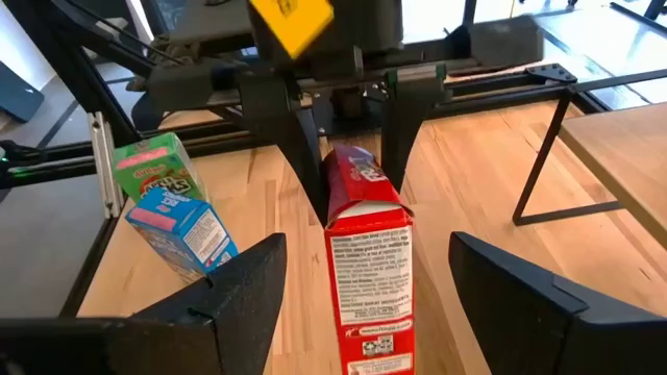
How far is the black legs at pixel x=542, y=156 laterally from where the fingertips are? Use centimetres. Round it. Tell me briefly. Measured left/right from the fingertips, the black legs at pixel x=542, y=156 sits 19 cm right.
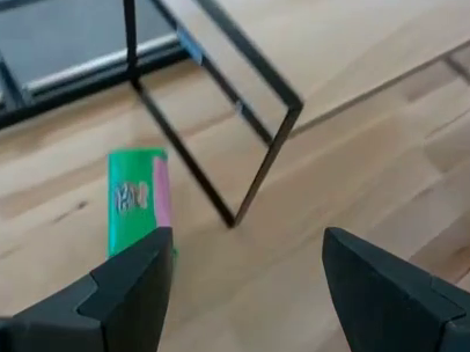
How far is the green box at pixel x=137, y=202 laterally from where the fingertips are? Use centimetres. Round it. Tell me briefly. Measured left/right from the fingertips, the green box at pixel x=137, y=202 sits 6 cm left.
